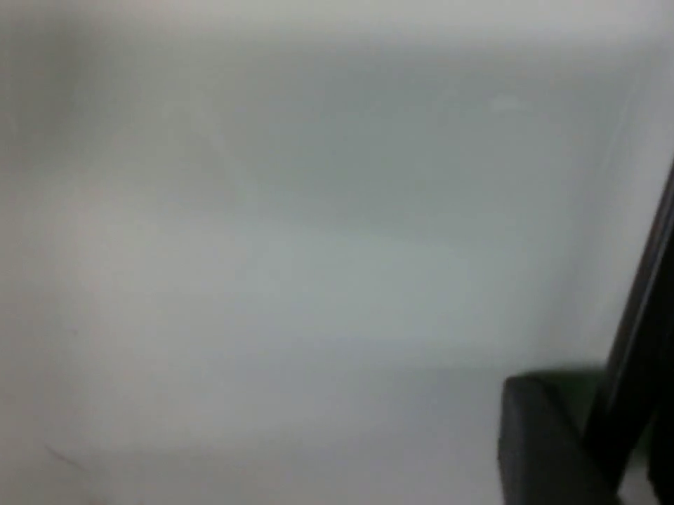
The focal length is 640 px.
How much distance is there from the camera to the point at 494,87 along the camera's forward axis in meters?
0.095

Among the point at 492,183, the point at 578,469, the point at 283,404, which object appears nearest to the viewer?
the point at 578,469

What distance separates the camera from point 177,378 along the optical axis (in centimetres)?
12.3

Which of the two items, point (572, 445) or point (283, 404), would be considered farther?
point (283, 404)

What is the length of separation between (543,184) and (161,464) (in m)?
0.092

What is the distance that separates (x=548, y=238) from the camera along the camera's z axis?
0.339 feet

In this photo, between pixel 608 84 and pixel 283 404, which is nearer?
pixel 608 84

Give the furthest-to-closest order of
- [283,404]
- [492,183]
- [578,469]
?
[283,404] > [492,183] > [578,469]

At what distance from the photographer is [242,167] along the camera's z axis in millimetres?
105

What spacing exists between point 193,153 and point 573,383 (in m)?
0.078

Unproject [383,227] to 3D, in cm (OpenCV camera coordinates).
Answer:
(0.8, -0.4, 10.6)

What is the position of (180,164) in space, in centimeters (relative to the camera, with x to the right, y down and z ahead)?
(-2.5, -1.4, 10.6)

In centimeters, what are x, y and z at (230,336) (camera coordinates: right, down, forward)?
(-1.9, 1.5, 11.8)

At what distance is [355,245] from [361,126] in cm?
2.0

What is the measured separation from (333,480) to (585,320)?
0.059 meters

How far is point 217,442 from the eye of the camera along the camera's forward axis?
0.128 meters

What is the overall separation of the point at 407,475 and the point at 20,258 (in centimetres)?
8.1

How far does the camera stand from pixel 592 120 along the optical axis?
95 mm

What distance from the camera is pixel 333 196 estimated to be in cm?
10.5

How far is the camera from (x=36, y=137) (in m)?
0.104

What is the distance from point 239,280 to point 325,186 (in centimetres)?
2.3

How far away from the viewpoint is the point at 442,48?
0.094m

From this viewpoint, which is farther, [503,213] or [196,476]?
[196,476]
